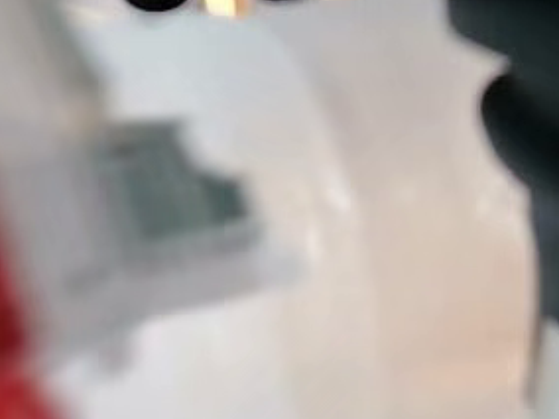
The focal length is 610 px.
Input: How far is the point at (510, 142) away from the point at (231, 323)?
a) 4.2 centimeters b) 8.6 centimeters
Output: a) 4.2 centimeters
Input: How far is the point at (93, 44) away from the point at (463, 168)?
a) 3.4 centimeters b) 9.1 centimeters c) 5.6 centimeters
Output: c) 5.6 centimeters
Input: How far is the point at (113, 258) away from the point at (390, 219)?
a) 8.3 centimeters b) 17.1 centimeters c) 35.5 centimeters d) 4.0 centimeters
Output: d) 4.0 centimeters
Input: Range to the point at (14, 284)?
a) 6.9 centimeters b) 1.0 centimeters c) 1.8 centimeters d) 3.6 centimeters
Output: a) 6.9 centimeters
